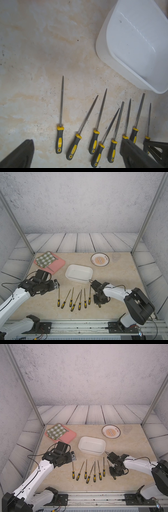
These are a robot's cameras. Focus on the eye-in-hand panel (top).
Query: For a straight-on approach to the white storage box near (140, 43), what lateral and vertical repositioning does the gripper need first? Answer in a sentence.
Result: It needs 20.4cm right and 7.1cm up.
Query: how far do I still have to push forward to be even with the white storage box near (140, 43)
Answer in a sentence.
Result: The white storage box near (140, 43) is 24.9cm ahead.
